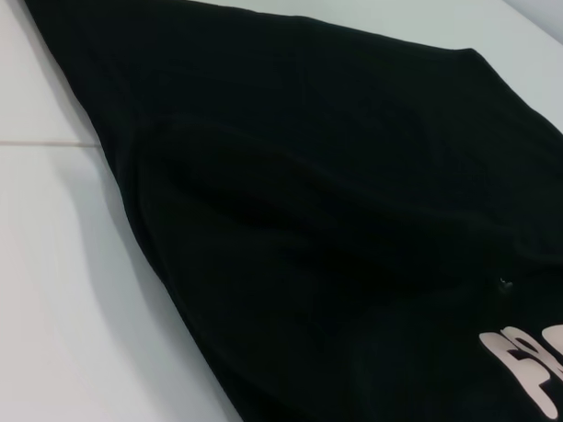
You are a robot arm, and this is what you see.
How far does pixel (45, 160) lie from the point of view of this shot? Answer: 11.1 inches from the camera.
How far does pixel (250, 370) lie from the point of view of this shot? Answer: 8.8 inches from the camera.
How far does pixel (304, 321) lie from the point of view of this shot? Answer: 10.0 inches from the camera.
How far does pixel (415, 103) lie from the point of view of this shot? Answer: 19.3 inches from the camera.
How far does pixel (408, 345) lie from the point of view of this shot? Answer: 10.4 inches from the camera.
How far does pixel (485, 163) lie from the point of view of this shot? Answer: 18.1 inches from the camera.
